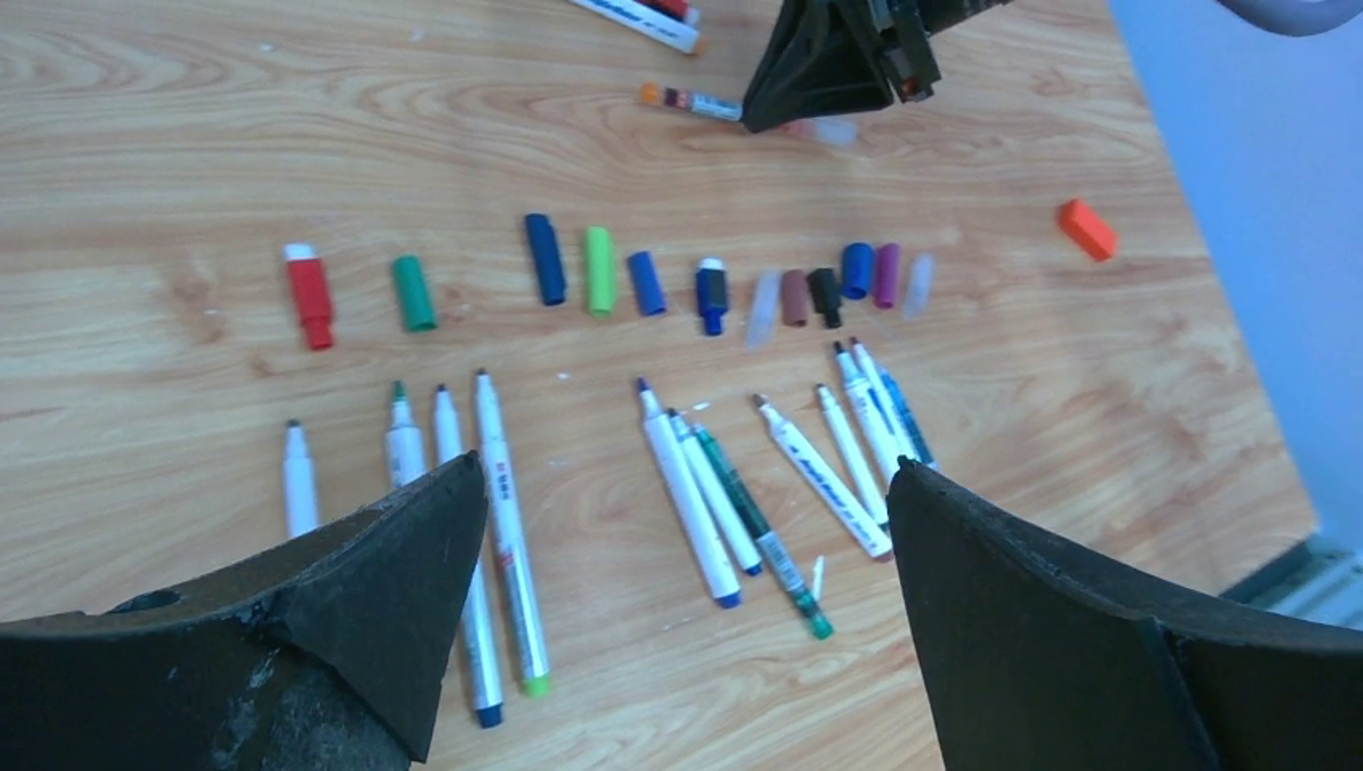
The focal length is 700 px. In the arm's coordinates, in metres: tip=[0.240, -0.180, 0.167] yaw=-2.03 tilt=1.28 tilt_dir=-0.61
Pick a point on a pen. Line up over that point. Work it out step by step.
Pen: at (513, 554)
Where the gripper would land: (517, 550)
Error right in the picture ≈ -0.001 m
Error up in the picture ≈ -0.002 m
Picture right, in the arm's axes = (cos(yaw), sin(yaw)) = (cos(-2.03), sin(-2.03)) = (-0.443, -0.896)
Picture up, in the arm's axes = (-sin(yaw), cos(yaw)) = (0.896, -0.443)
Move = error right × picture right + error up × picture up = -0.001 × (-0.443, -0.896) + (-0.002) × (0.896, -0.443) = (-0.001, 0.002) m
Target = tip + move = (0.240, -0.180) + (-0.001, 0.002) = (0.239, -0.178) m
Distance to move = √((-0.001)² + 0.002²) = 0.002 m
Lined up already (within 0.02 m)? 0.002 < 0.02, so yes
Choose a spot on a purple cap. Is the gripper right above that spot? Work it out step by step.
Purple cap: at (888, 256)
Where the gripper would land: (517, 550)
Error right in the picture ≈ 0.205 m
Error up in the picture ≈ 0.187 m
Picture right, in the arm's axes = (cos(yaw), sin(yaw)) = (cos(-2.03), sin(-2.03)) = (-0.443, -0.896)
Picture up, in the arm's axes = (-sin(yaw), cos(yaw)) = (0.896, -0.443)
Move = error right × picture right + error up × picture up = 0.205 × (-0.443, -0.896) + 0.187 × (0.896, -0.443) = (0.077, -0.267) m
Target = tip + move = (0.240, -0.180) + (0.077, -0.267) = (0.317, -0.447) m
Distance to move = √(0.077² + (-0.267)²) = 0.278 m
Lined up (within 0.02 m)? 0.278 ≥ 0.02, so no
